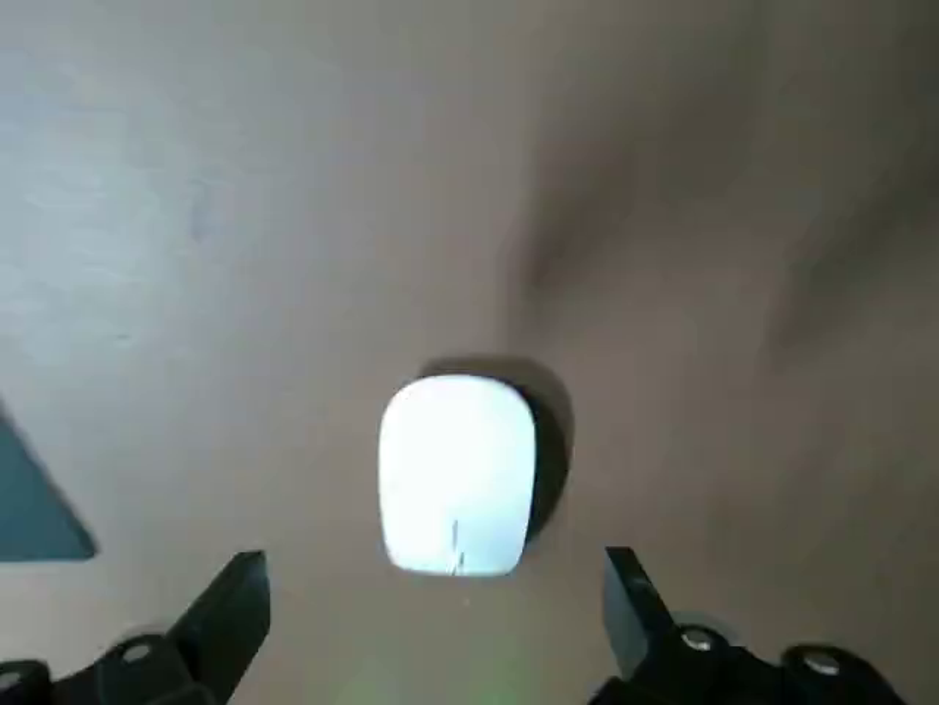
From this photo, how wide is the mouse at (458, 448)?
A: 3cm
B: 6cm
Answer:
B
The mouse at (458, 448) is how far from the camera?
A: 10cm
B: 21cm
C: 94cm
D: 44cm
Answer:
B
